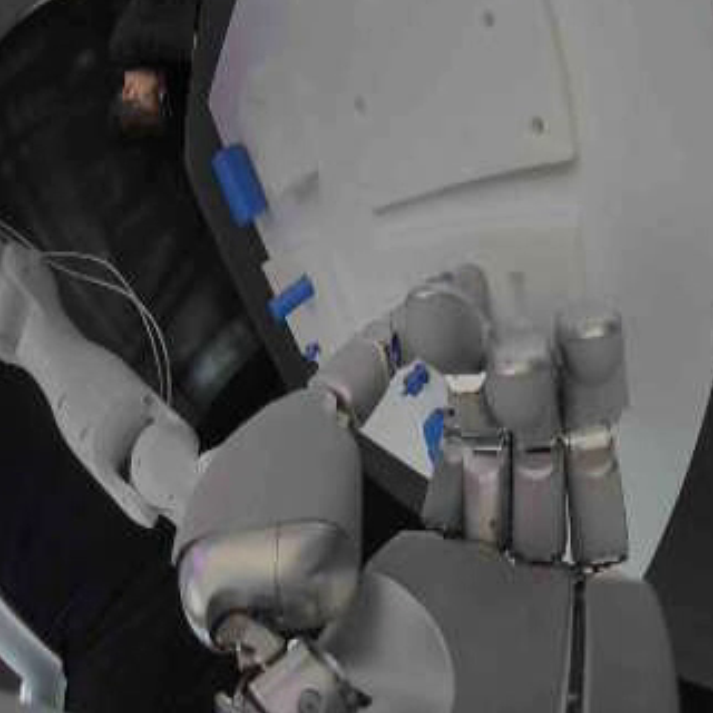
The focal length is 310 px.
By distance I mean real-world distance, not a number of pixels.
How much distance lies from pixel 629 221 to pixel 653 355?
42 millimetres

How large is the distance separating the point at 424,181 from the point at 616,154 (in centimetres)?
7.5

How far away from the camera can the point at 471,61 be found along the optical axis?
0.252 ft

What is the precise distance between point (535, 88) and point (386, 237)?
0.345 ft

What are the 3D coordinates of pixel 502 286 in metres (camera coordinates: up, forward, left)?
(0.023, 0.112, -0.058)

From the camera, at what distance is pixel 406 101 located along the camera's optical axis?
0.104 metres

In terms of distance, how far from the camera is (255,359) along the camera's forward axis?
1427 mm

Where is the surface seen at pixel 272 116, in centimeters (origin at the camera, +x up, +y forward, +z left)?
(12.8, 18.1, 6.1)

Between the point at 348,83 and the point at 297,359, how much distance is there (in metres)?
0.424

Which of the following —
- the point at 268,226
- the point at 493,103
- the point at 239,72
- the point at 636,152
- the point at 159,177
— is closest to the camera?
the point at 636,152

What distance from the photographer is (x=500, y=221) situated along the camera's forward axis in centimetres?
10.5

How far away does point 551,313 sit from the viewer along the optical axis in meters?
0.099

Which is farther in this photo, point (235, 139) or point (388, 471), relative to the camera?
point (388, 471)

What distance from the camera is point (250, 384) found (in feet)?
4.742

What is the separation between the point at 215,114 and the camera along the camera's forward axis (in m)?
0.283

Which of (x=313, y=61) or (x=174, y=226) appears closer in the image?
(x=313, y=61)

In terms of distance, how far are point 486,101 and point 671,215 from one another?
2.61 inches

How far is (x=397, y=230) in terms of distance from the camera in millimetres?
157

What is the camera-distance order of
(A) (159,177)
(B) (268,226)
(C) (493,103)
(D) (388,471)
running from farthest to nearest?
(A) (159,177) > (D) (388,471) > (B) (268,226) > (C) (493,103)

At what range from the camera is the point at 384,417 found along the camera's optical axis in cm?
31.8

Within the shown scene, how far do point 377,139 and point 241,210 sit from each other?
18.0 cm

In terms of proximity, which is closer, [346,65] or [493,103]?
[493,103]

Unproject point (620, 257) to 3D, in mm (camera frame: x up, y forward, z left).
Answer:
(28, 74, -86)
